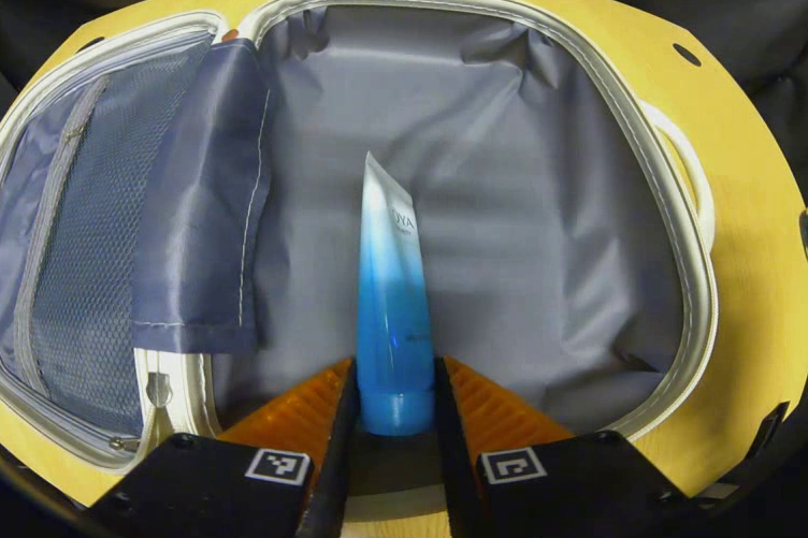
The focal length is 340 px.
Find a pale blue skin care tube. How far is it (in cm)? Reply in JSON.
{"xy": [392, 339], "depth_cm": 12.2}
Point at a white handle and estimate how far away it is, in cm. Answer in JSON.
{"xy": [693, 176], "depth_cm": 20.5}
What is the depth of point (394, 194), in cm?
16.0
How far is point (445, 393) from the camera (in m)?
0.111
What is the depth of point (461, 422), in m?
0.087
